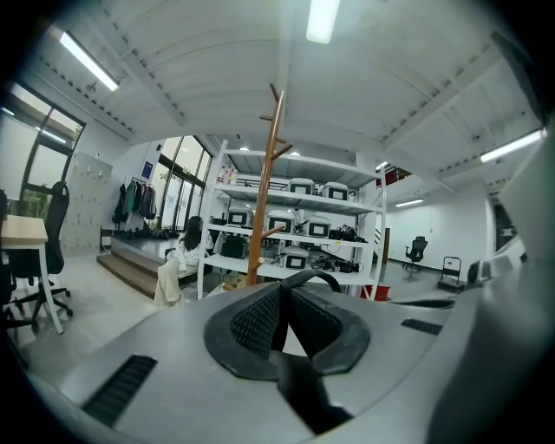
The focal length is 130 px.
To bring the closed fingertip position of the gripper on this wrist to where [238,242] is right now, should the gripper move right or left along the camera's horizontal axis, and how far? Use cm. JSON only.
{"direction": "left", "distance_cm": 50.1}

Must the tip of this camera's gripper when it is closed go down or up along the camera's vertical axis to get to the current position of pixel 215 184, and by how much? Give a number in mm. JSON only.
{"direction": "up", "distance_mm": 436}

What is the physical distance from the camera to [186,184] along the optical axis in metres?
4.784

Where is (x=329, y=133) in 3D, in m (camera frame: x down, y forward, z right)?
(-1.460, 1.848, 0.800)

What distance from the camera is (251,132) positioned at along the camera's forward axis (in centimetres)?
189.5

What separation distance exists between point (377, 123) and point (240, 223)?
2524mm

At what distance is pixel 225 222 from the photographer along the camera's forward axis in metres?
1.366

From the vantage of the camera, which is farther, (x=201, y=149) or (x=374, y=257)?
(x=201, y=149)

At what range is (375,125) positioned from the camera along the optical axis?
5.030 feet

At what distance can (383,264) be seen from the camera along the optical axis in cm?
369.1

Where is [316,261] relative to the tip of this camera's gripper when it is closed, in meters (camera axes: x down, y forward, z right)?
(0.483, 1.551, 0.463)

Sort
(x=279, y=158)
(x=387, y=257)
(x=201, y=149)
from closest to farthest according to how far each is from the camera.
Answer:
(x=279, y=158)
(x=387, y=257)
(x=201, y=149)

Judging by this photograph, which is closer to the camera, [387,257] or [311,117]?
[311,117]

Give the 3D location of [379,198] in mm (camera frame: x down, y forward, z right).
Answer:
(-286, 1382, 1223)

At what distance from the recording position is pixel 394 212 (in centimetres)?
457.7

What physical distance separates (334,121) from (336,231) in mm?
1742

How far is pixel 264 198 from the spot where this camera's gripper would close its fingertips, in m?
0.339

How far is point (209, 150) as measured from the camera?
561.8cm

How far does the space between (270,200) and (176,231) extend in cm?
499.7

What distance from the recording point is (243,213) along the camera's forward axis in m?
1.430

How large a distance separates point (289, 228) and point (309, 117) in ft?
5.907

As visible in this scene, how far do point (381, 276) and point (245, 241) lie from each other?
340.5cm

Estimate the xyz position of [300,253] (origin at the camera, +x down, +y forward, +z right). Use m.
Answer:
(0.359, 1.408, 0.219)

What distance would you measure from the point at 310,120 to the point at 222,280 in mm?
2824

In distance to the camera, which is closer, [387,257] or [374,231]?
[374,231]

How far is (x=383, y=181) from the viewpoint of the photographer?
1.295 meters

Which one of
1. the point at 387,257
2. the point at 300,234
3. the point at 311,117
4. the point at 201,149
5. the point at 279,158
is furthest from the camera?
the point at 201,149
